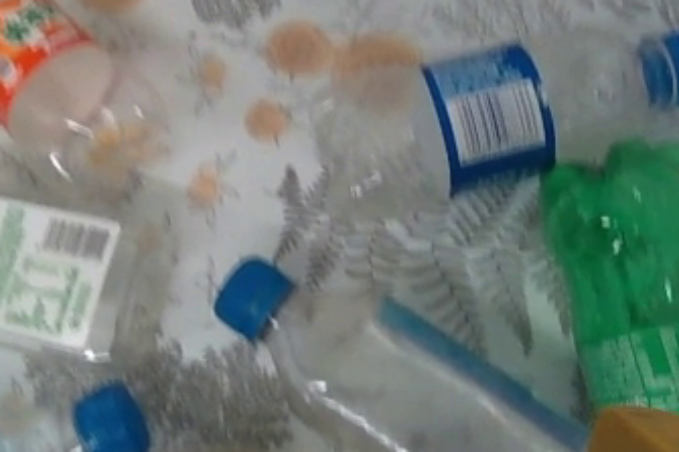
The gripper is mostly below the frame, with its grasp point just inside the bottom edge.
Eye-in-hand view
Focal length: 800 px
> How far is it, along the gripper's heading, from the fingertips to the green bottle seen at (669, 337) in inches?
5.4 in from the fingertips.
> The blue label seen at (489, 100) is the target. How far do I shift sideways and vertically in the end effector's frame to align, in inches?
The in-plane displacement from the gripper axis to the blue label seen at (489, 100) amounts to 3.6 in to the right and 1.6 in down.
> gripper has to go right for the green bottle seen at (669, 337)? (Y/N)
Y
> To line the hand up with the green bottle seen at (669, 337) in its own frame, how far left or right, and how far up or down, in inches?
It's 5.5 in to the right and 3.8 in down in the gripper's frame.
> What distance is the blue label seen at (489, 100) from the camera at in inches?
Around 11.8 in.
